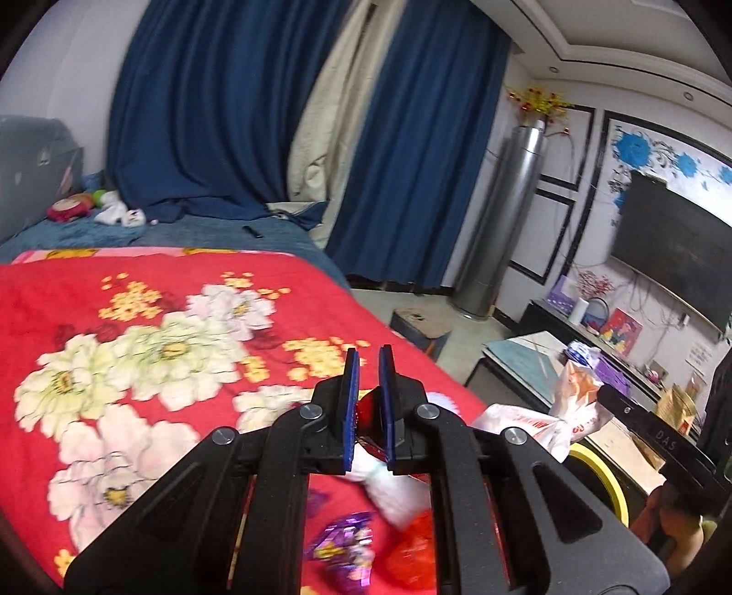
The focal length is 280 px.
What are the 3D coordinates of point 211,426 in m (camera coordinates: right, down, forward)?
(-0.143, 0.125, 0.211)

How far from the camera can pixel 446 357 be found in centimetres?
165.7

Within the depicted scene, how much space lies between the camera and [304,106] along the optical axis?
1309 millimetres

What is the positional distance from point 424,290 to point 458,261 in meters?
0.432

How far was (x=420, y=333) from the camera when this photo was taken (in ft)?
4.421

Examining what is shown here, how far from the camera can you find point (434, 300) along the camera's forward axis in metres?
2.493

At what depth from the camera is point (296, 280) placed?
56.4cm

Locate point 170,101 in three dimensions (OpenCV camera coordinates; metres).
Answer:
(-1.002, -0.974, 0.930)

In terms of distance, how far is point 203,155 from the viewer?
1215mm

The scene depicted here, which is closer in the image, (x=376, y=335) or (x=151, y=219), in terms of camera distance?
(x=376, y=335)

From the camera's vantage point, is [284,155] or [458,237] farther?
[458,237]

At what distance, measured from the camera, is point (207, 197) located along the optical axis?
4.117 feet

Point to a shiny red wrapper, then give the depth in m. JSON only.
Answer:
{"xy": [368, 412], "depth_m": 0.093}

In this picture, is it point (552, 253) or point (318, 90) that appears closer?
point (318, 90)

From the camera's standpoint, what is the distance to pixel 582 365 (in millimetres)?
861

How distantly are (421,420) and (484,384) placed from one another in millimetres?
969

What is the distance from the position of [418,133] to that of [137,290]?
1940mm

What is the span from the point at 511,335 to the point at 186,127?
2.875 metres
